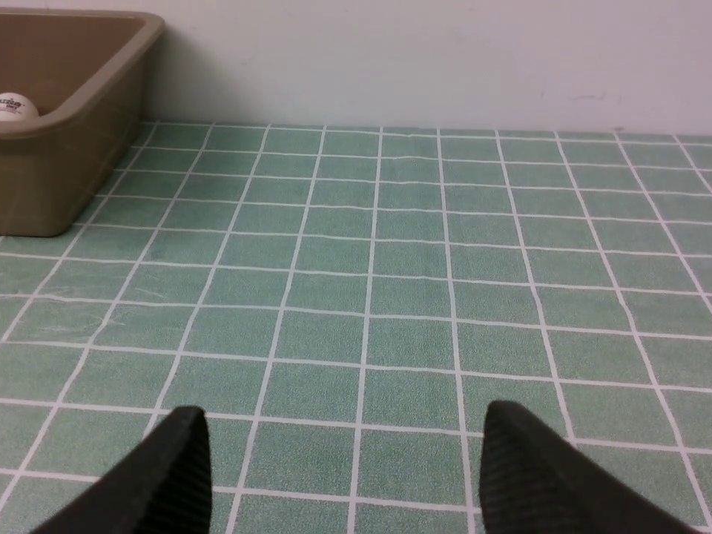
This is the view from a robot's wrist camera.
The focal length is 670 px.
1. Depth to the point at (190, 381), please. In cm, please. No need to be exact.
33 cm
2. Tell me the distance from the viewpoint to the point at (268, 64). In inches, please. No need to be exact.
22 in
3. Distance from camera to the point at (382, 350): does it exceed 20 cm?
Yes
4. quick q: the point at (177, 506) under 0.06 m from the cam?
No
